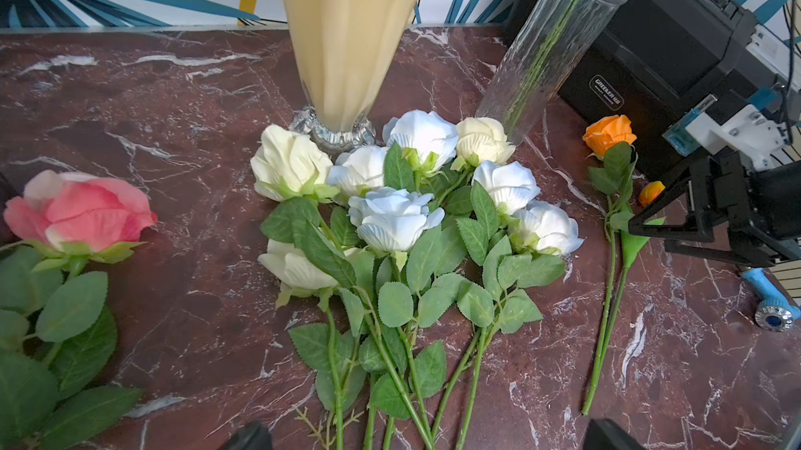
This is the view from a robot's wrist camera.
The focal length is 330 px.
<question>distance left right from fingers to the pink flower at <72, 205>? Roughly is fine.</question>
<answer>left: 0.25 m</answer>
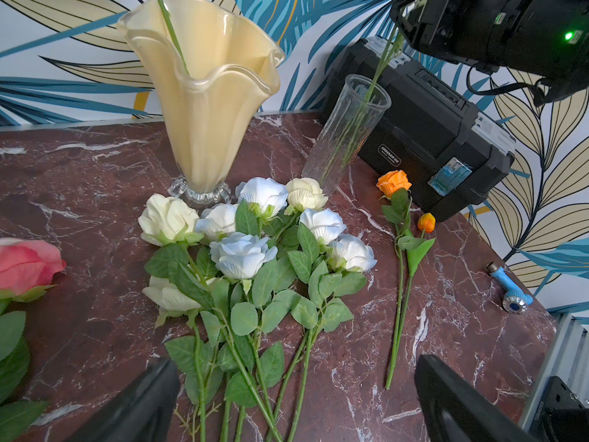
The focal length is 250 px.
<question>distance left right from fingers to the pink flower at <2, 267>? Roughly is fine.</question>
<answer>left: 0.28 m</answer>
